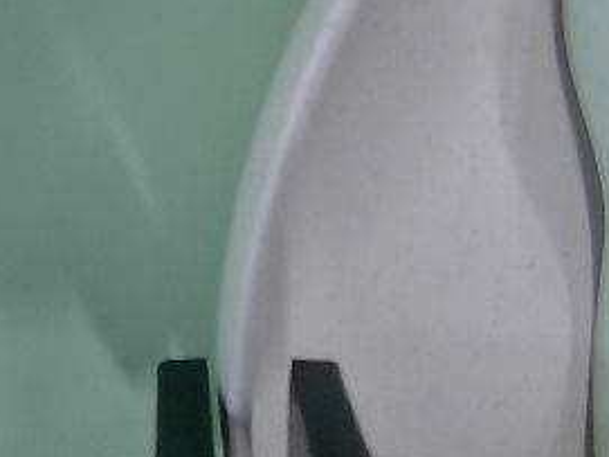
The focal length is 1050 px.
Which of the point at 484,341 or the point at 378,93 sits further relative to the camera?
the point at 484,341

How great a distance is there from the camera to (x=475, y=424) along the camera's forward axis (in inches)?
8.75

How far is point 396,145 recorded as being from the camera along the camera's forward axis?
181 millimetres

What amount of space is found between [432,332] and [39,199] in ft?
0.285

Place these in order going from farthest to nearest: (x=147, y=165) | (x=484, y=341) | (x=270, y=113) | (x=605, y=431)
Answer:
1. (x=605, y=431)
2. (x=484, y=341)
3. (x=147, y=165)
4. (x=270, y=113)

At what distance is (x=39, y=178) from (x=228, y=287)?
32mm

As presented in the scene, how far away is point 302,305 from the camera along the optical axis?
0.173 m

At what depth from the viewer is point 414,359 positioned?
204 millimetres

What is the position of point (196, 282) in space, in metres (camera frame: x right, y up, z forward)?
(-0.018, -0.009, 0.170)

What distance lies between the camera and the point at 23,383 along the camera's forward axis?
0.515 ft

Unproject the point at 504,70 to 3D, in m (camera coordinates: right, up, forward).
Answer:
(0.035, 0.028, 0.192)

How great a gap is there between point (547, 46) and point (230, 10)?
0.066m

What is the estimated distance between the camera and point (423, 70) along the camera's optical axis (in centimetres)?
18.0

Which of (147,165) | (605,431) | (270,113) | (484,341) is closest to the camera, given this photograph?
(270,113)

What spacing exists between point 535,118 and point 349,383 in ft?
0.196

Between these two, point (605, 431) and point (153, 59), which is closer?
point (153, 59)

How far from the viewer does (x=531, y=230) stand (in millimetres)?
211

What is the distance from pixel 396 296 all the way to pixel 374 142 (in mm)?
31

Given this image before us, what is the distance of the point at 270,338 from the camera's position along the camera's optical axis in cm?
16.2

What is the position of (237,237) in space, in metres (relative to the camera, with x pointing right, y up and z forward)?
(-0.009, -0.001, 0.139)

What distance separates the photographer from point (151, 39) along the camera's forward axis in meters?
0.151

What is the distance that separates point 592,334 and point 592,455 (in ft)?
0.105

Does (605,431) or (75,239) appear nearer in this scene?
(75,239)
